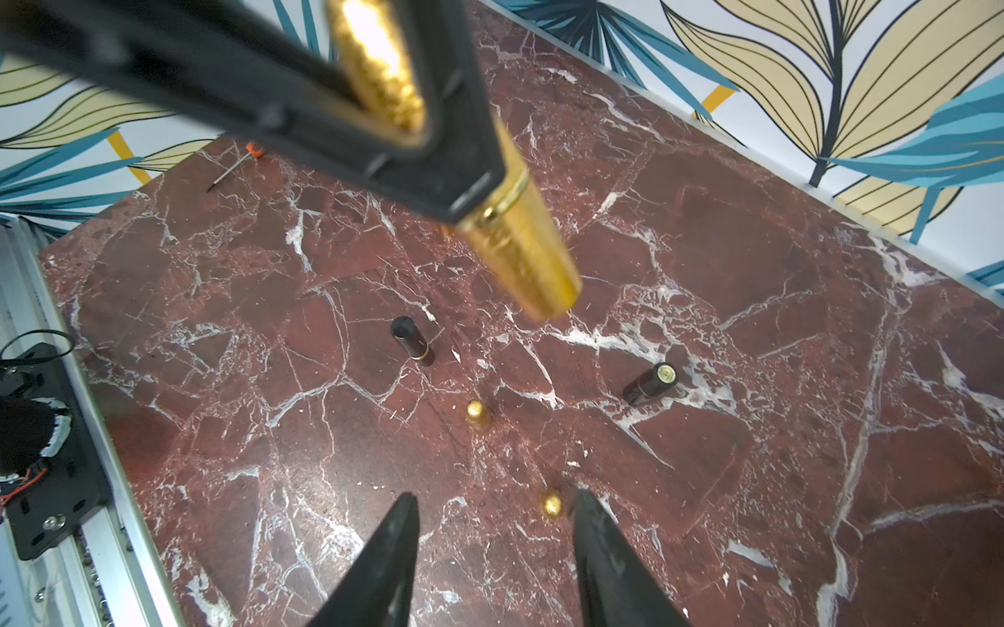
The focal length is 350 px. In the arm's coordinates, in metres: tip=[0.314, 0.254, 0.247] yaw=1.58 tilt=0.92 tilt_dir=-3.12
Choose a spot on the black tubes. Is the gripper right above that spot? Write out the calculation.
Black tubes: at (411, 340)
Going straight down, the gripper lands at: (500, 500)
Error right in the image ≈ -0.072 m
Error up in the image ≈ 0.110 m
Image right, in the arm's axes = (cos(yaw), sin(yaw)) = (cos(1.58), sin(1.58)) = (-0.009, 1.000)
Image up, in the arm's axes = (-sin(yaw), cos(yaw)) = (-1.000, -0.009)
Move = error right · image right + error up · image up = -0.072 · (-0.009, 1.000) + 0.110 · (-1.000, -0.009) = (-0.109, -0.073) m
New position = tip + move = (0.314, 0.254) + (-0.109, -0.073) = (0.205, 0.181) m
Length of the move = √((-0.109)² + (-0.073)²) = 0.131 m
Lined up (within 0.02 m)? 0.131 ≥ 0.02, so no
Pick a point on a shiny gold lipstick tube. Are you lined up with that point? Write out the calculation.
Shiny gold lipstick tube: at (515, 240)
Going straight down, the gripper lands at: (500, 500)
Error right in the image ≈ 0.005 m
Error up in the image ≈ 0.050 m
Image right, in the arm's axes = (cos(yaw), sin(yaw)) = (cos(1.58), sin(1.58)) = (-0.009, 1.000)
Image up, in the arm's axes = (-sin(yaw), cos(yaw)) = (-1.000, -0.009)
Move = error right · image right + error up · image up = 0.005 · (-0.009, 1.000) + 0.050 · (-1.000, -0.009) = (-0.050, 0.005) m
New position = tip + move = (0.314, 0.254) + (-0.050, 0.005) = (0.264, 0.259) m
Length of the move = √((-0.050)² + 0.005²) = 0.050 m
Lined up (within 0.02 m)? 0.050 ≥ 0.02, so no
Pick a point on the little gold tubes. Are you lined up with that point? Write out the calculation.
Little gold tubes: at (475, 410)
Going straight down, the gripper lands at: (500, 500)
Error right in the image ≈ -0.018 m
Error up in the image ≈ 0.057 m
Image right, in the arm's axes = (cos(yaw), sin(yaw)) = (cos(1.58), sin(1.58)) = (-0.009, 1.000)
Image up, in the arm's axes = (-sin(yaw), cos(yaw)) = (-1.000, -0.009)
Move = error right · image right + error up · image up = -0.018 · (-0.009, 1.000) + 0.057 · (-1.000, -0.009) = (-0.057, -0.019) m
New position = tip + move = (0.314, 0.254) + (-0.057, -0.019) = (0.257, 0.235) m
Length of the move = √((-0.057)² + (-0.019)²) = 0.060 m
Lined up (within 0.02 m)? 0.060 ≥ 0.02, so no
